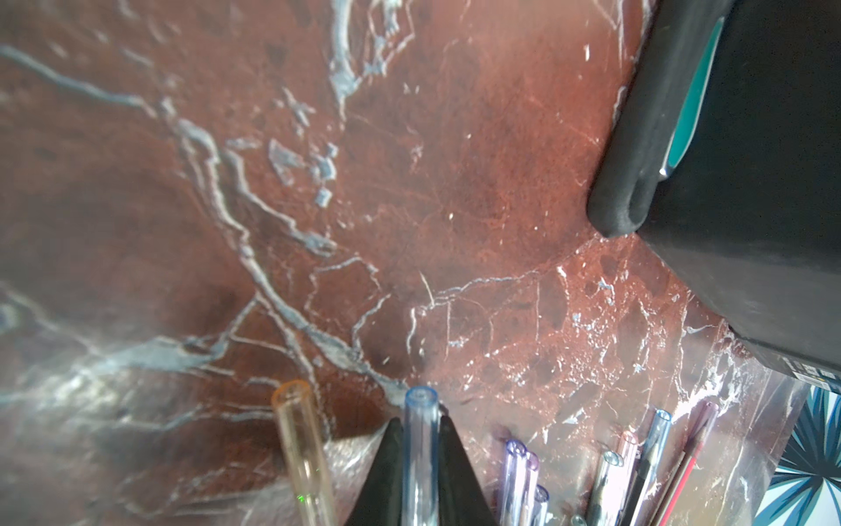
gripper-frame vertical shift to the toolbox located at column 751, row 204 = Up: 5.6 cm.
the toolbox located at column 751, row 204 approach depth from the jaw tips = 4.6 cm.
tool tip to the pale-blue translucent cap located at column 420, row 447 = 0.5 cm.
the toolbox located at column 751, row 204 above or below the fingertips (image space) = Above.
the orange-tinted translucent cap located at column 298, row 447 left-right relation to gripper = Left.
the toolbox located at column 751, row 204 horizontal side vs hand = Right.
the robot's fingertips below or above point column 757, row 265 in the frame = Below.
